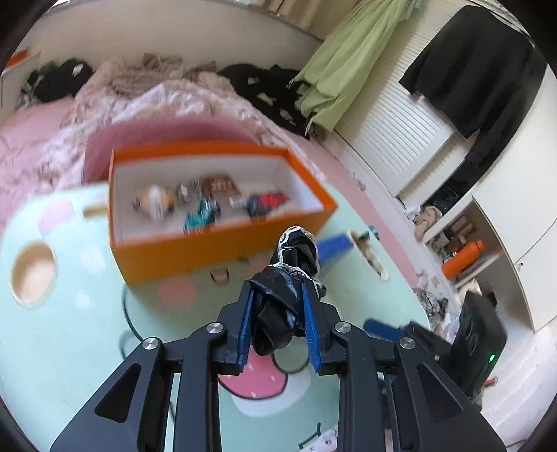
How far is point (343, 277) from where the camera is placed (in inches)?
10.99

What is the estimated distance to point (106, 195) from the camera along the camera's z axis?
202mm

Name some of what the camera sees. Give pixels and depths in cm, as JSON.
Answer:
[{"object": "open orange cardboard box", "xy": [223, 240], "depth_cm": 17.9}]

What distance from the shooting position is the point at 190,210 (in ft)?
0.769

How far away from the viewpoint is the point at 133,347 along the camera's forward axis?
0.132m

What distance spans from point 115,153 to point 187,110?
38.9cm

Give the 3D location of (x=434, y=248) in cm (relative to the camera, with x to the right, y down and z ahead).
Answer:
(72.9, 6.1, 80.2)

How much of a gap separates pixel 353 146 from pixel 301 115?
32.8cm

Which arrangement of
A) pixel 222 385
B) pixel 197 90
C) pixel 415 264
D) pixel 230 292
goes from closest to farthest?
pixel 222 385 → pixel 230 292 → pixel 197 90 → pixel 415 264

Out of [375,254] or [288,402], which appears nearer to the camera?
[288,402]

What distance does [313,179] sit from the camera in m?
0.272

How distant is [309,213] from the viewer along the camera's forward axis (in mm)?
219

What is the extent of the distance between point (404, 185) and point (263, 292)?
96.2cm

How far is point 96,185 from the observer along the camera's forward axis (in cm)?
20.4

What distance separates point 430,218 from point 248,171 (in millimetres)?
843

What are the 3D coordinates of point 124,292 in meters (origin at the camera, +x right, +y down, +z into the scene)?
(-0.138, 0.052, 0.156)

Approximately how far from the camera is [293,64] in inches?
39.91

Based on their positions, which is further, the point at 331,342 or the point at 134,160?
the point at 134,160
